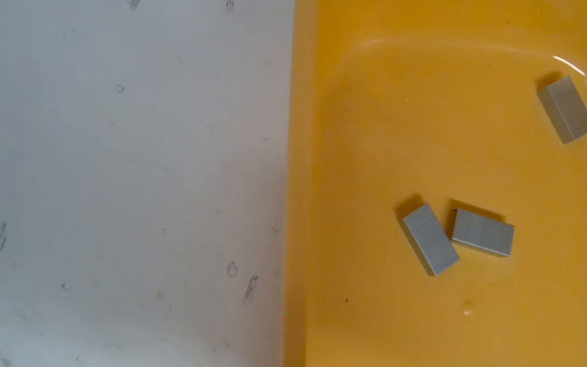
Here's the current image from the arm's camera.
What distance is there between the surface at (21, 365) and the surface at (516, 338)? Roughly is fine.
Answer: About 0.20 metres.
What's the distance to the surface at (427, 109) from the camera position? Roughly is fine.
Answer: About 0.16 metres.
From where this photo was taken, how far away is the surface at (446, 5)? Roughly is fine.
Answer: About 0.16 metres.
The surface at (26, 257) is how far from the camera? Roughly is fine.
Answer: About 0.14 metres.
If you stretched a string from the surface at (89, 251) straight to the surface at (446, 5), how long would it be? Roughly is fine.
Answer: About 0.17 metres.
